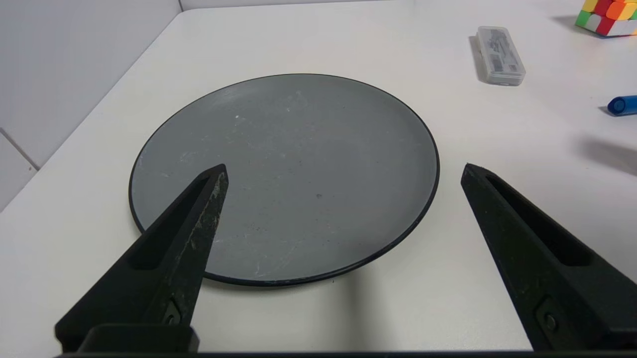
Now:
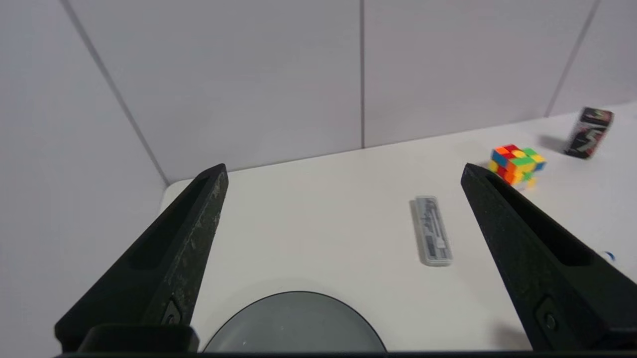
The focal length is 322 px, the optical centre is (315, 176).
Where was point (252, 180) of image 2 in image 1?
[277, 12]
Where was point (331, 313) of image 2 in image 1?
[355, 97]
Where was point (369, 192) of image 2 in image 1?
[417, 26]
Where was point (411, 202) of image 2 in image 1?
[471, 37]
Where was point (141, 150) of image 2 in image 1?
out of view
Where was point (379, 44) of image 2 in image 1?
out of view
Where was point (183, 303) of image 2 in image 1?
on the gripper
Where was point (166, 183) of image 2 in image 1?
[181, 8]
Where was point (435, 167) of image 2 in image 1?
[506, 15]
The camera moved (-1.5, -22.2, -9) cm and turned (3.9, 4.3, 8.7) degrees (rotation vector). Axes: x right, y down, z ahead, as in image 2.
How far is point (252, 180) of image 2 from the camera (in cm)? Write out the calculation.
Match in image 1: (277, 12)
Lens distortion: small
Corrected for the turn = (277, 12) rotated by (-3.9, -4.3, -8.7) degrees = (231, 46)
Shift in y = 46 − 180 = -134 px
Pixels from centre = 46 − 176 = -130 px
Depth = (focal length × move down − pixels from centre × move ahead) ÷ shift = (322 × (-22.2) − (-130) × (-9)) ÷ (-134) = (-7148.4 − 1170) ÷ (-134) = -8318.4 ÷ (-134) = 62.1 cm
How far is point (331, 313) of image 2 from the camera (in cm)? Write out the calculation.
Match in image 1: (355, 97)
Lens distortion: small
Corrected for the turn = (355, 97) rotated by (-3.9, -4.3, -8.7) degrees = (320, 117)
Shift in y = 117 − 313 = -196 px
Pixels from centre = 117 − 176 = -59 px
Depth = (focal length × move down − pixels from centre × move ahead) ÷ shift = (322 × (-22.2) − (-59) × (-9)) ÷ (-196) = (-7148.4 − 531) ÷ (-196) = -7679.4 ÷ (-196) = 39.2 cm
